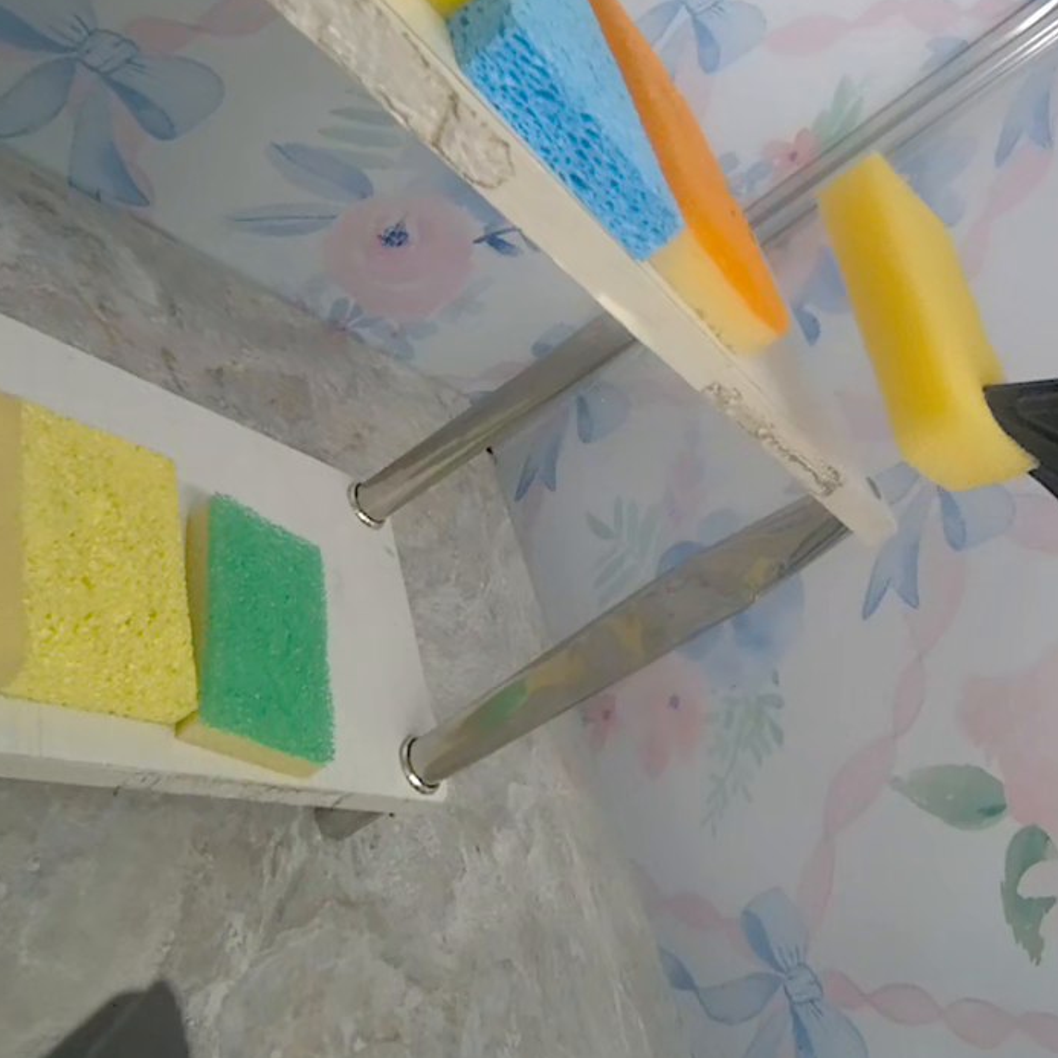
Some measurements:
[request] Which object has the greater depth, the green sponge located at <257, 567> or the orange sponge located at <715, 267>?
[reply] green sponge
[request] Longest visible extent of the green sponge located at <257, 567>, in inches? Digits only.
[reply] 4.5
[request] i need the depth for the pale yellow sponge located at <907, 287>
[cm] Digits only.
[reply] 36.2
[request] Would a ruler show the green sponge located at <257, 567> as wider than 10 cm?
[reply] No.
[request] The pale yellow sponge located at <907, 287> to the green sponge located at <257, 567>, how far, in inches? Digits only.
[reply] 12.9
